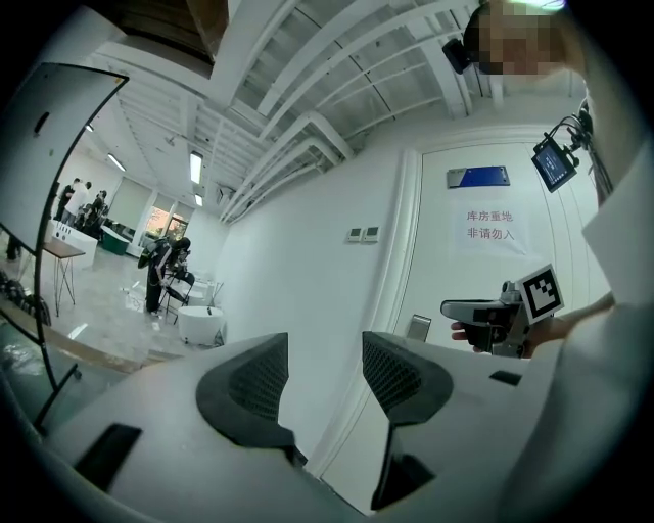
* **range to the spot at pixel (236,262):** 270 centimeters
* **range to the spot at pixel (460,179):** 54 centimeters
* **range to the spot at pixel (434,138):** 66 centimeters
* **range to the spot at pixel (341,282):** 84 centimeters
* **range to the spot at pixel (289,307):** 110 centimeters
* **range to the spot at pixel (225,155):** 188 centimeters
